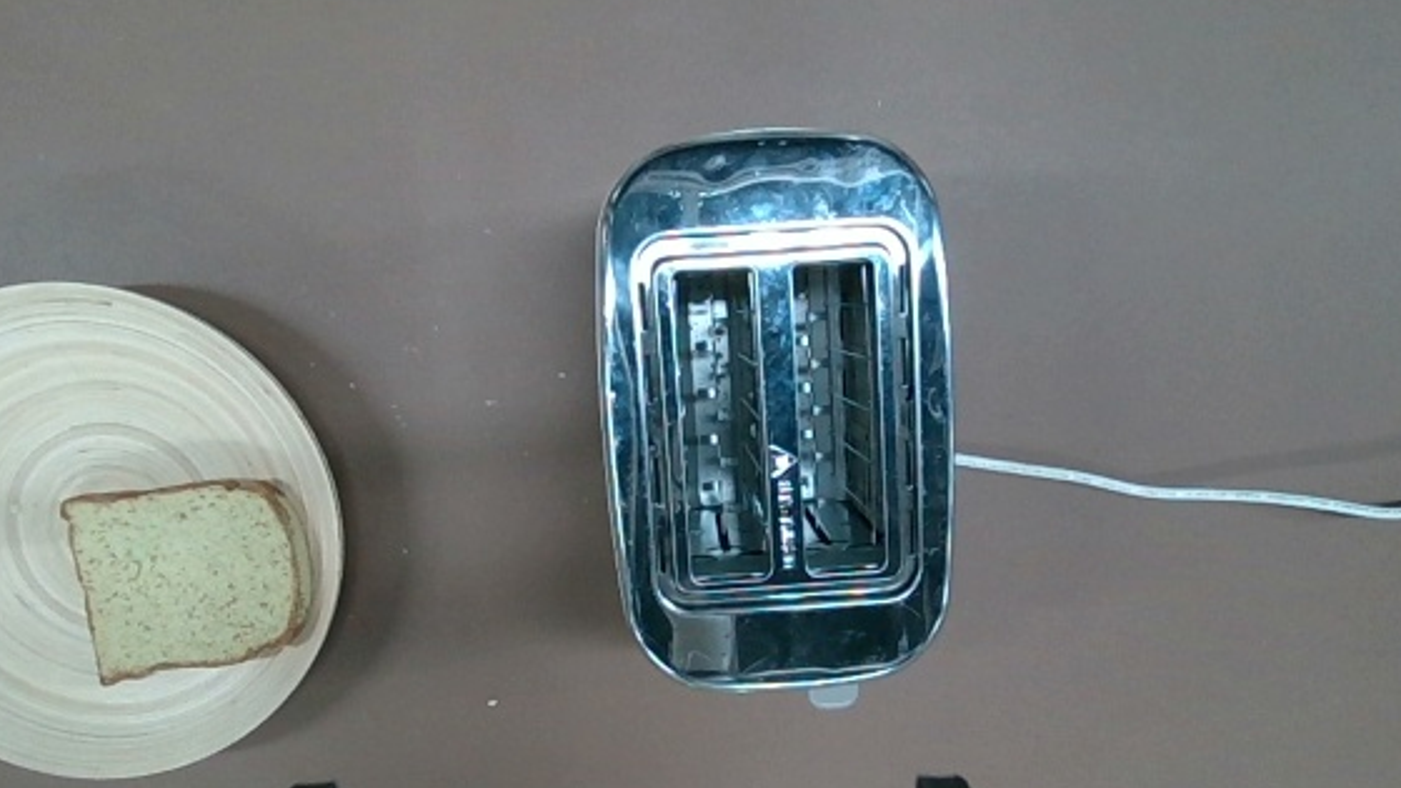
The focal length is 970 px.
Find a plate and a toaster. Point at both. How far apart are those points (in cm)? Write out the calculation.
Plate: pixel (46, 391), depth ~ 57.7 cm
Toaster: pixel (774, 296), depth ~ 42.3 cm
Difference across the image ~ 42.5 cm
Depth difference = 57.7 - 42.3 = 15.4 cm
Total distance = sqrt(difference across the image**2 + depth difference**2) = sqrt(42.5**2 + 15.4**2) = 45.2 cm
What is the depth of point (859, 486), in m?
0.49
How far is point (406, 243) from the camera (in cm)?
58.9
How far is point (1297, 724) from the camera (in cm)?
63.7
